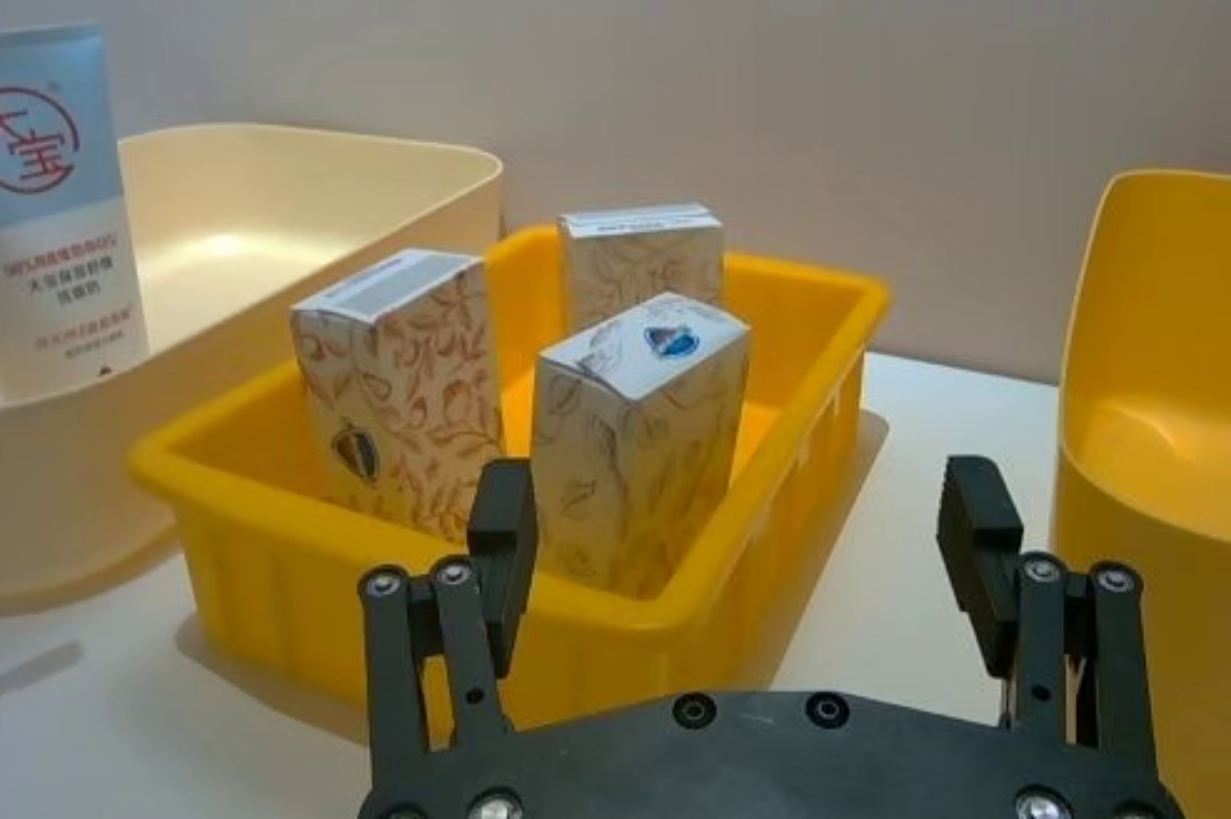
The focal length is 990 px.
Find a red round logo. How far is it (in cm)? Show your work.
Location: (18, 131)
Edge pixels: (22, 88), (22, 193)
Apparent span = 193 - 88 = 105 px
Real span ≈ 3.7 cm
Distance from the camera = focal length · real span / apparent span = 990 · 3.7 / 105 = 34.9 cm
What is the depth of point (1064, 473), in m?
0.214
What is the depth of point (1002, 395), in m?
0.482
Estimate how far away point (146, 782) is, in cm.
26.7
